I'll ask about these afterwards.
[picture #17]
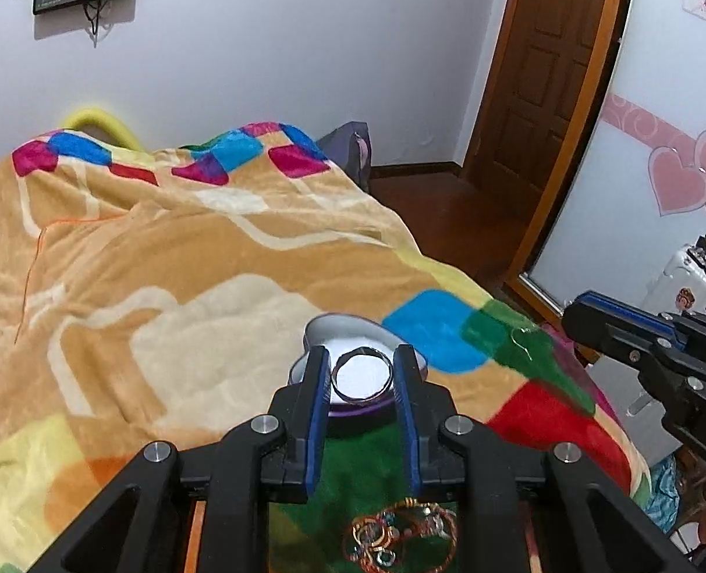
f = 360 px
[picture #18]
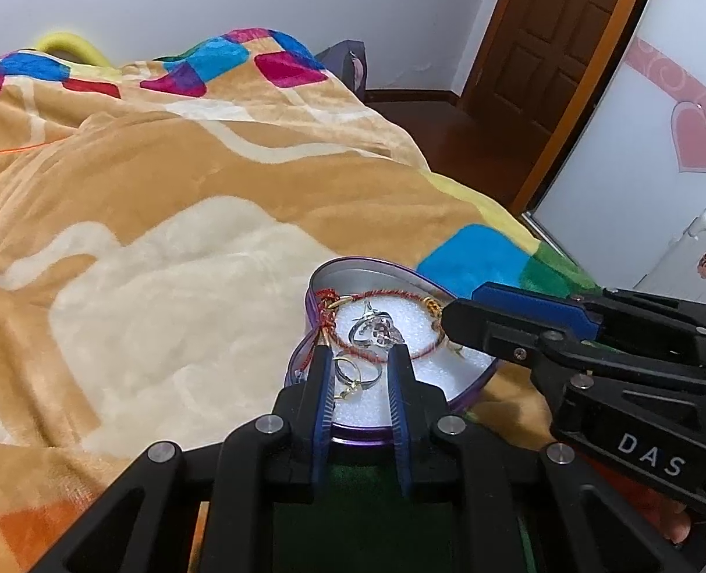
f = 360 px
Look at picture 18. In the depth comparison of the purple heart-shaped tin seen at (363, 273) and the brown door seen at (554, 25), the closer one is the purple heart-shaped tin.
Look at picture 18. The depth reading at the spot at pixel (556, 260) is 28.1cm.
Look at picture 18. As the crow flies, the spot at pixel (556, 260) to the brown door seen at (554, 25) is 177.0cm.
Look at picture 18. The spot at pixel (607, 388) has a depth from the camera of 7.4cm.
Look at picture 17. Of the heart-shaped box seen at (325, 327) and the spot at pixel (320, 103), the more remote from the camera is the spot at pixel (320, 103).
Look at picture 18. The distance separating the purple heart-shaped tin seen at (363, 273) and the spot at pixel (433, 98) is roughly 215.3cm.
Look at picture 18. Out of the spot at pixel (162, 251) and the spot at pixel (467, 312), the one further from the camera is the spot at pixel (162, 251).
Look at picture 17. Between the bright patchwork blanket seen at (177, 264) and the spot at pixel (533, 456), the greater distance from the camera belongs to the bright patchwork blanket seen at (177, 264).
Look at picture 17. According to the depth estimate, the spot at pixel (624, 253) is 91.5cm from the camera.
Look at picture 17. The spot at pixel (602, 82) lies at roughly 77.2cm from the camera.
